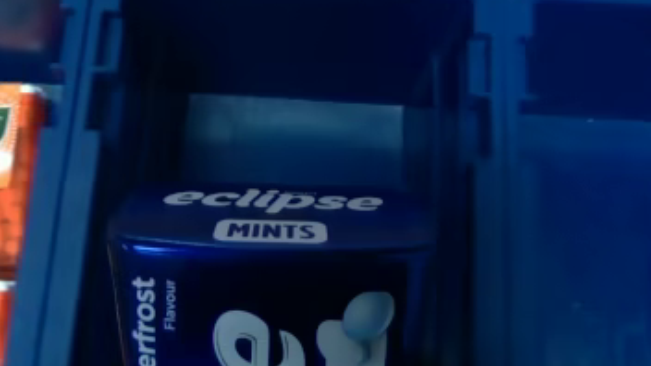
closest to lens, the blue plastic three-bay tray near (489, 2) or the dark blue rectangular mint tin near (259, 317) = The dark blue rectangular mint tin
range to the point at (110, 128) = 5.6 in
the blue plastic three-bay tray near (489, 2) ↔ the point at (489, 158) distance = 1.5 in
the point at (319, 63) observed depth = 7.4 in
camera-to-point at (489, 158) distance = 5.5 in
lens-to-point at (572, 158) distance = 8.6 in
